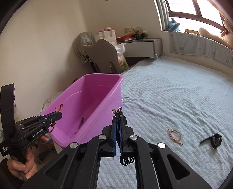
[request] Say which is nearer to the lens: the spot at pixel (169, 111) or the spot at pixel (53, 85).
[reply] The spot at pixel (169, 111)
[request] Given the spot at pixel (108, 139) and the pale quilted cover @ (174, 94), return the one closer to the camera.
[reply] The spot at pixel (108, 139)
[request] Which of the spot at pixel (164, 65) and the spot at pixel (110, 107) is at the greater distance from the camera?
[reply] The spot at pixel (164, 65)
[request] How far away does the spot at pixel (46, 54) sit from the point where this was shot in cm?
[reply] ~79.6 cm
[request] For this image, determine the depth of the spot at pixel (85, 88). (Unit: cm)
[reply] ~49.1 cm
